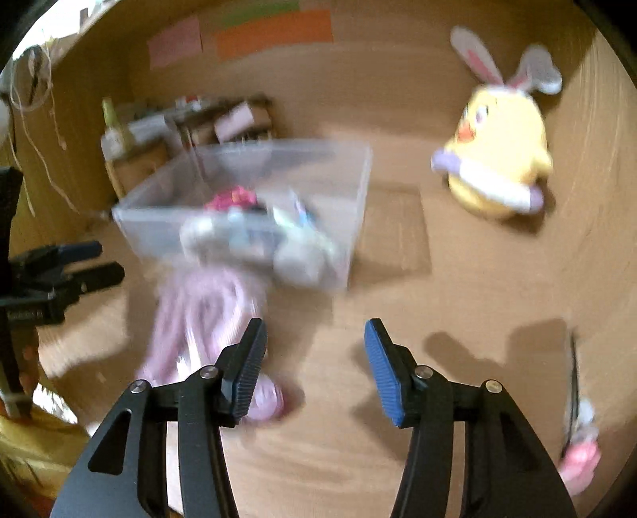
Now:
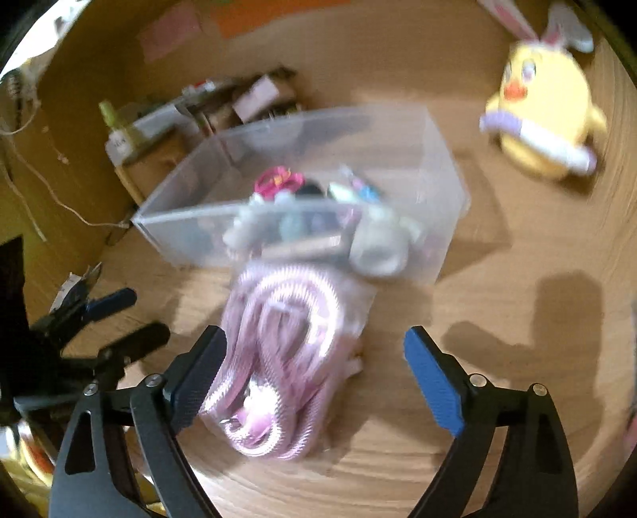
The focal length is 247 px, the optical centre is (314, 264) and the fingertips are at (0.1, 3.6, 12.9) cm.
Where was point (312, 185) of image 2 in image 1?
[262, 206]
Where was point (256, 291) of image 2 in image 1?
[188, 285]
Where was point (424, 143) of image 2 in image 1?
[361, 178]
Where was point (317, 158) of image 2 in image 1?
[276, 183]
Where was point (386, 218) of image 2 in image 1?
[306, 240]
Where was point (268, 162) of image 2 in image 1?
[235, 181]
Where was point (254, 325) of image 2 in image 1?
[183, 312]
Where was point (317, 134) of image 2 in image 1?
[282, 161]
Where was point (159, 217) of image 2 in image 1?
[134, 214]
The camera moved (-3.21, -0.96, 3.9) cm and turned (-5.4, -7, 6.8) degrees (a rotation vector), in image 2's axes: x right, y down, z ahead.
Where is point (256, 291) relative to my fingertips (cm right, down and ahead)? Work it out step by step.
Same point in image 1: (188, 285)
Lens distortion: too large to triangulate
Depth ≈ 14.1 cm
Right of the camera = (x − centre x) × depth / focal length = (256 − 314) × 14.1 / 247 = -3.3 cm
Down from the camera = (y − centre y) × depth / focal length = (291 − 264) × 14.1 / 247 = 1.5 cm
From the fingertips = (right, down, depth) − fingertips = (-3.3, 1.5, 14.1) − (0.1, 3.6, 12.9) = (-3.4, -2.1, 1.2) cm
Between the fingers? no
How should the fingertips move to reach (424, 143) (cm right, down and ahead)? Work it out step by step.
Same point in image 1: (361, 178)
Lens distortion: too large to triangulate
Depth ≈ 20.9 cm
Right of the camera ≈ 11.2 cm
Down from the camera ≈ -12.3 cm
From the fingertips = (right, down, depth) − fingertips = (11.2, -12.3, 20.9) − (0.1, 3.6, 12.9) = (11.1, -15.9, 8.0) cm
Between the fingers? no
